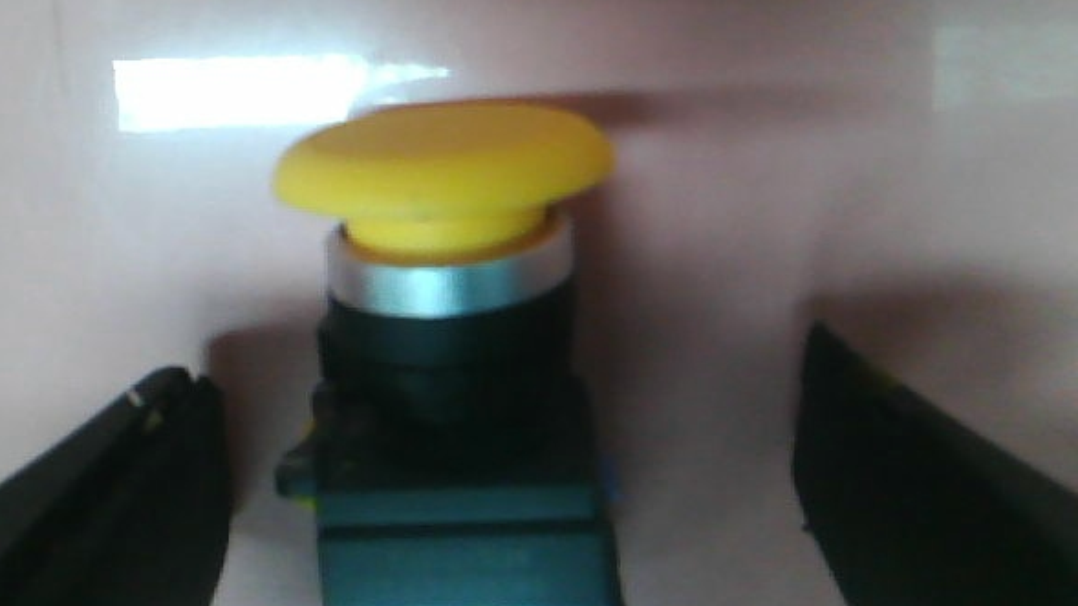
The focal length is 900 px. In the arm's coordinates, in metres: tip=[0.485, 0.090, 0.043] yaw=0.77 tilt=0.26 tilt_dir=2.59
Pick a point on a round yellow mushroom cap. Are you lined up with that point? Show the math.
Round yellow mushroom cap: pixel (432, 182)
Going straight down, the gripper lands at: (509, 427)
Error right in the image ≈ -0.005 m
Error up in the image ≈ 0.035 m
Image right, in the arm's axes = (cos(yaw), sin(yaw)) = (cos(0.77), sin(0.77)) = (0.718, 0.696)
Image up, in the arm's axes = (-sin(yaw), cos(yaw)) = (-0.696, 0.718)
Move = error right × image right + error up × image up = -0.005 × (0.718, 0.696) + 0.035 × (-0.696, 0.718) = (-0.028, 0.022) m
New position = tip + move = (0.485, 0.090) + (-0.028, 0.022) = (0.457, 0.112) m
Length of the move = √((-0.028)² + 0.022²) = 0.036 m
Lined up (within 0.02 m)? 0.036 ≥ 0.02, so no
